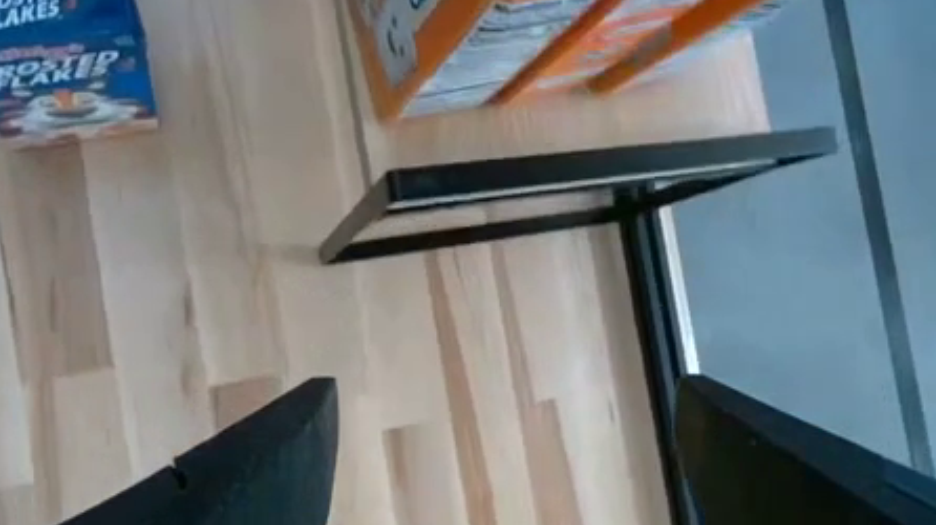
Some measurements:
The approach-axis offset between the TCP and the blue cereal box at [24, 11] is 166 mm.
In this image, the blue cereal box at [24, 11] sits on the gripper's left.
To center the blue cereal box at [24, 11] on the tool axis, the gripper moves 164 mm left and 63 mm up.
